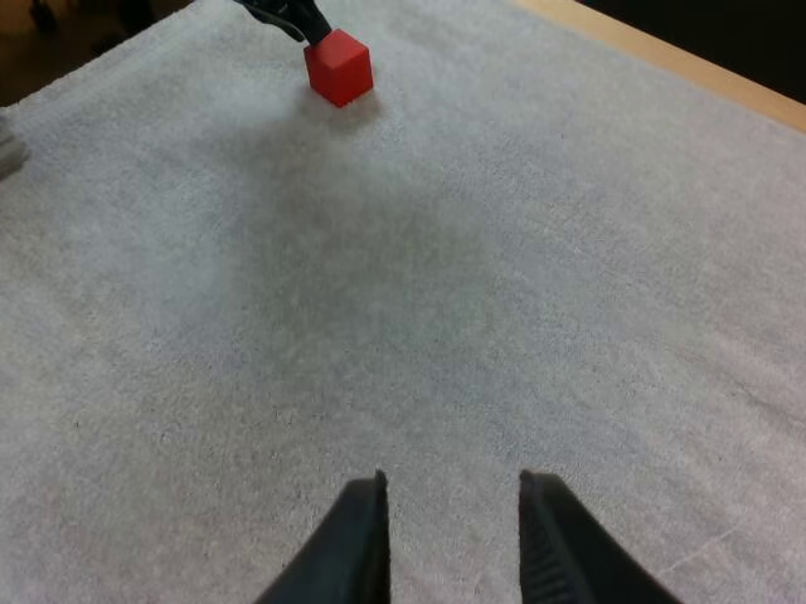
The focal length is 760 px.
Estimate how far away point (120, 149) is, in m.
0.64
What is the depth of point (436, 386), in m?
0.48
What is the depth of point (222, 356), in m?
0.51
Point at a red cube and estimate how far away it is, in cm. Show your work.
Location: (340, 69)
Opposite edges: (323, 40), (357, 96)
Span in the image = sqrt((357 - 323)^2 + (96 - 40)^2) = 66 px
Real span ≈ 5.2 cm
Distance = focal length * real span / span in the image = 760 * 5.2 / 66 = 59.9 cm
